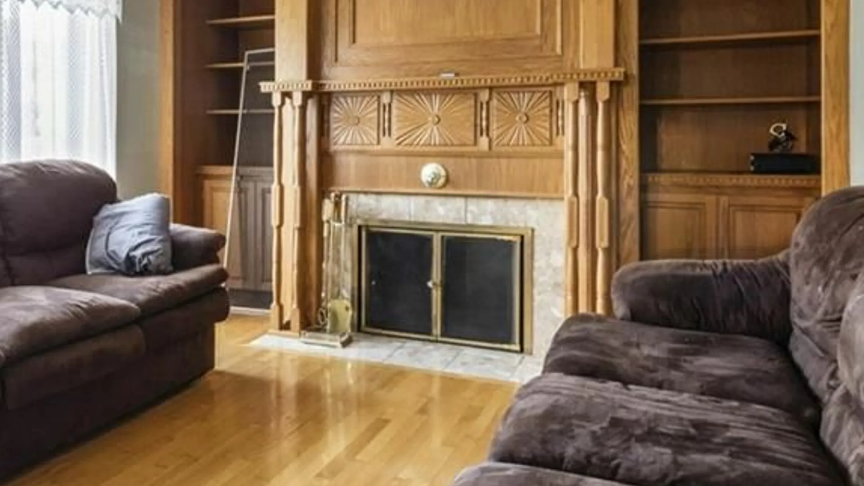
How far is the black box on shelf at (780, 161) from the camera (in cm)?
319.7
